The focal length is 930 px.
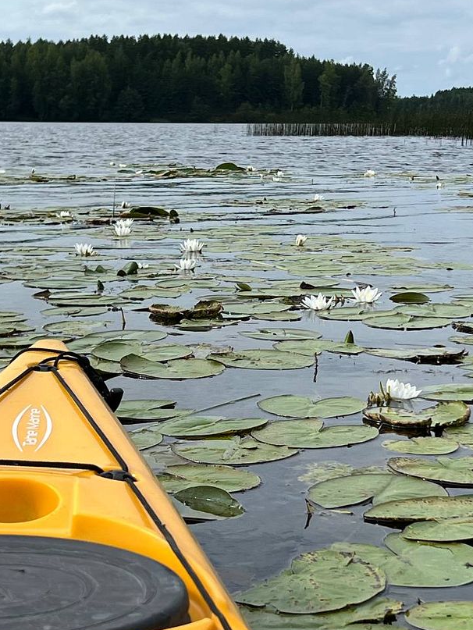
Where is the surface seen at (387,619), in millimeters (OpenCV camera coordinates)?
(294, 592, 1794)

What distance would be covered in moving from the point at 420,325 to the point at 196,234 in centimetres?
371

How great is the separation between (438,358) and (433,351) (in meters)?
0.09

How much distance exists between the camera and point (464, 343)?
3902 millimetres

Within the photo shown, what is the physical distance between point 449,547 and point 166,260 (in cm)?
446

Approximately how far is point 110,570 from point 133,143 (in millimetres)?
31383

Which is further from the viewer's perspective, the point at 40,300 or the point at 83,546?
the point at 40,300

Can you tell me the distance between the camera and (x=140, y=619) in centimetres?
126

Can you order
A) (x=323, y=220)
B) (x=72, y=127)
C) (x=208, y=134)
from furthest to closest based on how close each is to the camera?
(x=72, y=127), (x=208, y=134), (x=323, y=220)

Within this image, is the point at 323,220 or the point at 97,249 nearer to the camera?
the point at 97,249

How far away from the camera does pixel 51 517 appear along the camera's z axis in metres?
1.71

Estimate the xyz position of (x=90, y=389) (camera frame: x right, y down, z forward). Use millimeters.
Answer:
(-418, 212, 2659)

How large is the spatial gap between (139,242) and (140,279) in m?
1.91

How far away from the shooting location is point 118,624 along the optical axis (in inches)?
49.1

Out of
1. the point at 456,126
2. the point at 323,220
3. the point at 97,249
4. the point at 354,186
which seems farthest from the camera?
the point at 456,126

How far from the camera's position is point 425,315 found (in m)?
4.39

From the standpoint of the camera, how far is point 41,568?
142 cm

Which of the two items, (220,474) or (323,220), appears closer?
(220,474)

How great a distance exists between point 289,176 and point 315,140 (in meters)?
18.8

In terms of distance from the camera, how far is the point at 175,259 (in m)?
6.42

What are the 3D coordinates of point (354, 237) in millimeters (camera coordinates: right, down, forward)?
(946, -618, 7447)

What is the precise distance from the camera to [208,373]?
345 cm

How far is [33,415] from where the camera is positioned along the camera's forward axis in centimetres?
235
